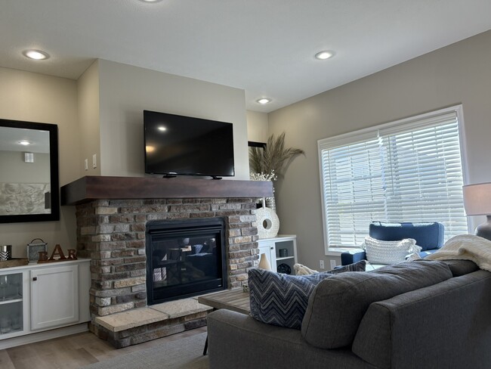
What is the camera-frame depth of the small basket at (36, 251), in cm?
370.3
